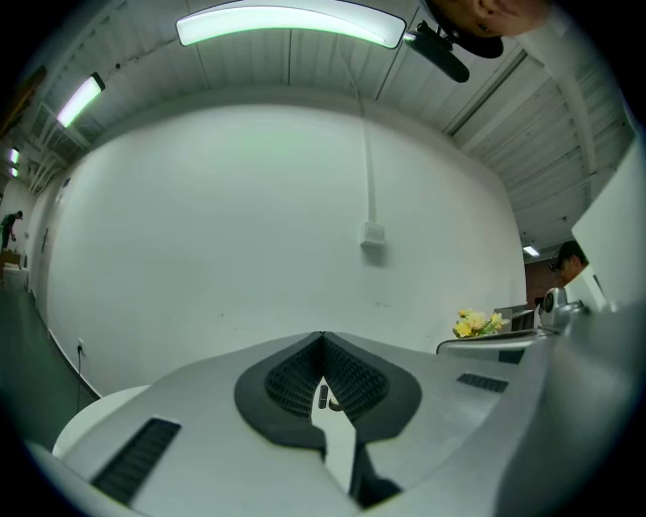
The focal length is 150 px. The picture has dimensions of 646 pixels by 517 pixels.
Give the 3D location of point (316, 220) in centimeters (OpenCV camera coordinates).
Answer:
(-2.6, -14.7, 58.0)

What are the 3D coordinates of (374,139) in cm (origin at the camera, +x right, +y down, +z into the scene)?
(30.5, -69.8, 73.8)

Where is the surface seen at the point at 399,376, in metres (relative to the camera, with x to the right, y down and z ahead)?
(0.029, 0.046, 0.047)

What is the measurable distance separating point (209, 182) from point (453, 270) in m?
1.258

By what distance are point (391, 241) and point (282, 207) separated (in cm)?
47.0

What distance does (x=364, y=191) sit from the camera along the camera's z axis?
0.643m

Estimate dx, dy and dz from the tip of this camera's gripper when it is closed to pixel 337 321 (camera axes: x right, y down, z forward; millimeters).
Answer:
(44, 174, 410)

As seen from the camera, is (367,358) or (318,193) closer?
(367,358)

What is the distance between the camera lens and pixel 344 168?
2.144 feet

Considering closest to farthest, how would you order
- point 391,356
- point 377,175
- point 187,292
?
point 391,356 → point 187,292 → point 377,175

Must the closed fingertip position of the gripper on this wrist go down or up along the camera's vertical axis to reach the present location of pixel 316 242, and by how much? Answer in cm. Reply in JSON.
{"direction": "up", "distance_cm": 11.1}

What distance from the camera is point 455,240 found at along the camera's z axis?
27.23 inches

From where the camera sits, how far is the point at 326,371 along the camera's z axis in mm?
93

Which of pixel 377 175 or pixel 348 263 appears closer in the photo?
pixel 348 263

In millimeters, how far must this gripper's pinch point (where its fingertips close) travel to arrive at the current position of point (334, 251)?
464

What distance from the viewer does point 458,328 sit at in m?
0.367

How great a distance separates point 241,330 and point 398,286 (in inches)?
24.34

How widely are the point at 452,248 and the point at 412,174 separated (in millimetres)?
471

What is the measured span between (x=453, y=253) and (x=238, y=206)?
106.1 centimetres

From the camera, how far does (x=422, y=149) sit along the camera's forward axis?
804mm

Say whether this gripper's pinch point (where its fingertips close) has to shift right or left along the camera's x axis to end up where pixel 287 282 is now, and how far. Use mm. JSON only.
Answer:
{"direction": "left", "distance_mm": 134}

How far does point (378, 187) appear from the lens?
26.02 inches

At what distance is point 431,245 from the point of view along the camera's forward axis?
650 millimetres

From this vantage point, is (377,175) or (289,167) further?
(377,175)

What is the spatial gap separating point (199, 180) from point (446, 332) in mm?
1379

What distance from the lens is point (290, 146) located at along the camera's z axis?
636 mm

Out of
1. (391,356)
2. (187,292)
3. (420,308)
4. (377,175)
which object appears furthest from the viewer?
(377,175)
